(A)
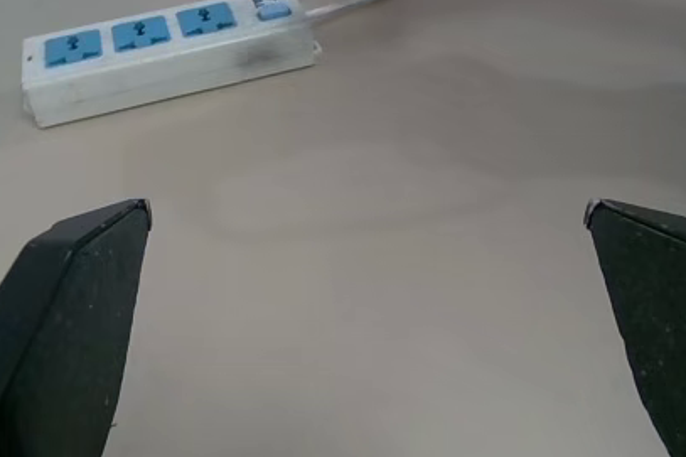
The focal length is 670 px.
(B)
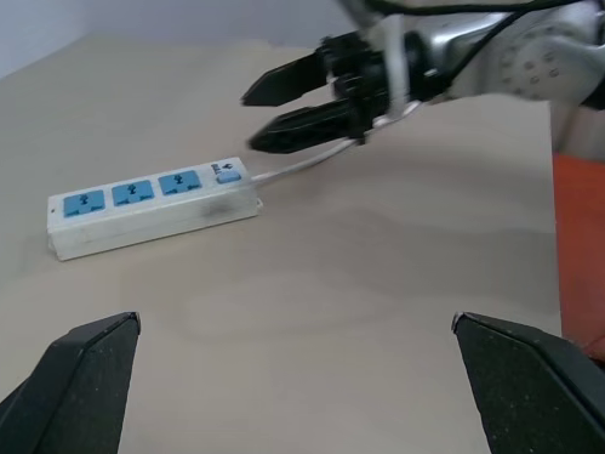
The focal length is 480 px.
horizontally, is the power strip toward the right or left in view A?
Left
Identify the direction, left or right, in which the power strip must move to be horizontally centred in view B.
Right
